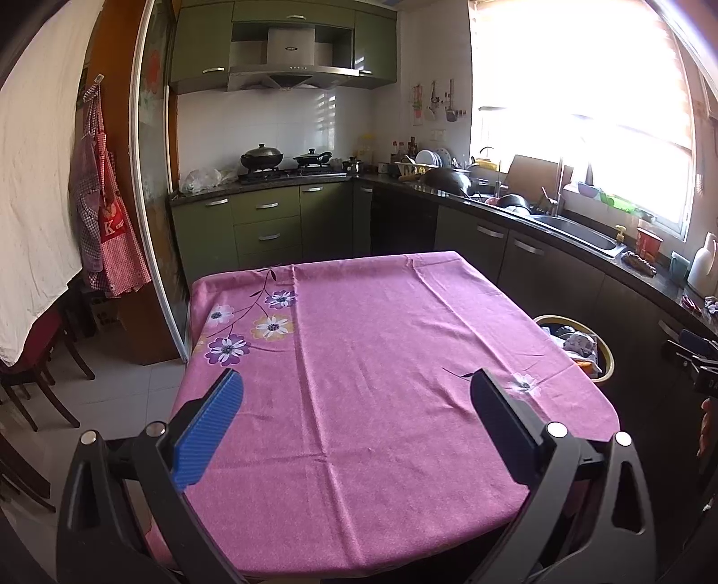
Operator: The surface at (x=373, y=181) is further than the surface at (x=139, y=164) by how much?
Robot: about 32.5 in
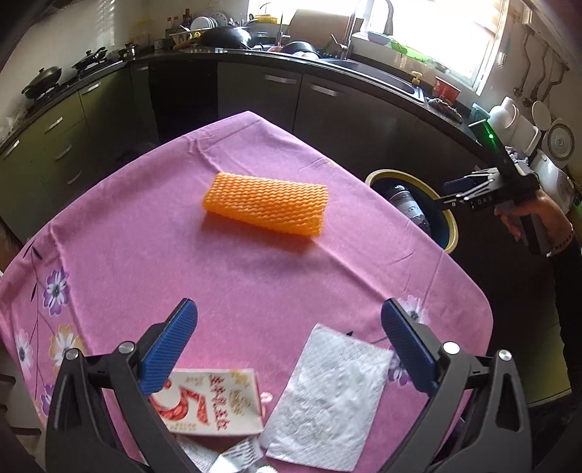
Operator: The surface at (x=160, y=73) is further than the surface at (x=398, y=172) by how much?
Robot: about 14.2 in
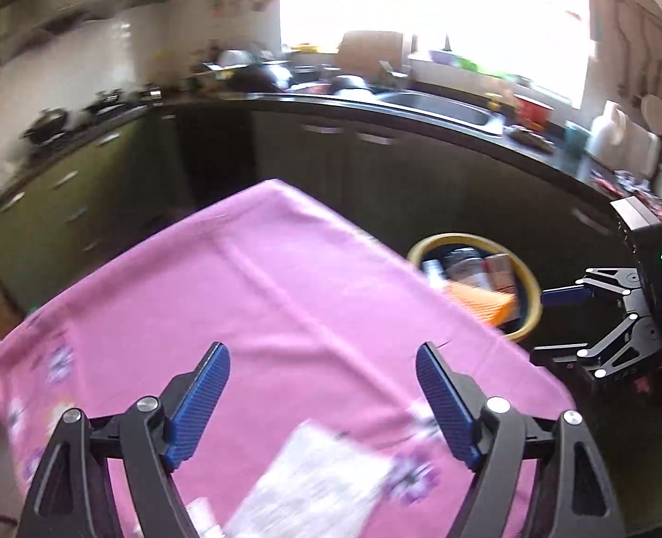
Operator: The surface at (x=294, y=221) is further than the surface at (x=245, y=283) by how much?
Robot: about 3.2 in
